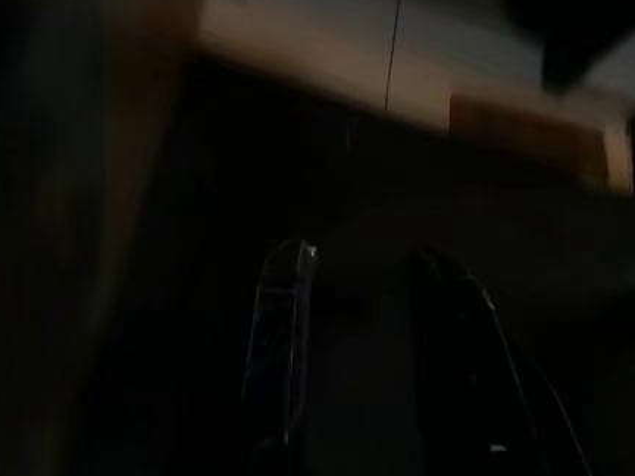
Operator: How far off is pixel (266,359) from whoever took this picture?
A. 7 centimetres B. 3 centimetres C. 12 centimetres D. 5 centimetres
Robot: A
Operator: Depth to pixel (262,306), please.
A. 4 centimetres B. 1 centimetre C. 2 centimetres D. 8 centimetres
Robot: D
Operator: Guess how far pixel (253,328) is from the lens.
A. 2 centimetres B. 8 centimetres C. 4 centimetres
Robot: B
